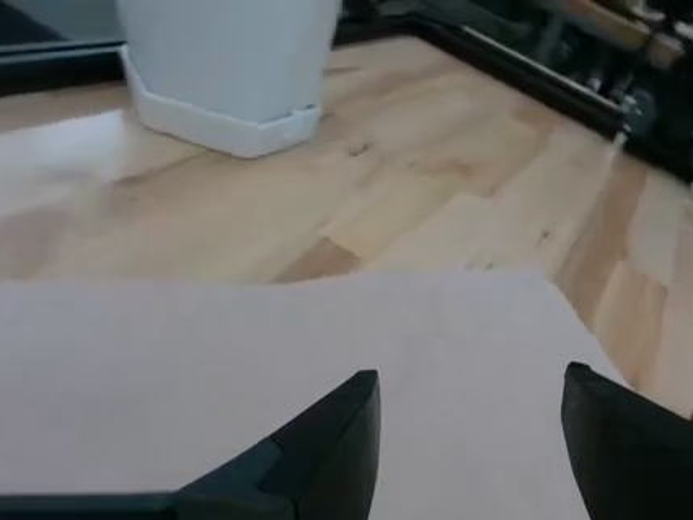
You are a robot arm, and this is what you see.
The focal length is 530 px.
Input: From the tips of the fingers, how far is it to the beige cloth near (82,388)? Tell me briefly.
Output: 0.158 m in a straight line.
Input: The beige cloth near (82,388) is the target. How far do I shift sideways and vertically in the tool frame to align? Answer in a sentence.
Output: Move 0.134 m left and 0.041 m down.
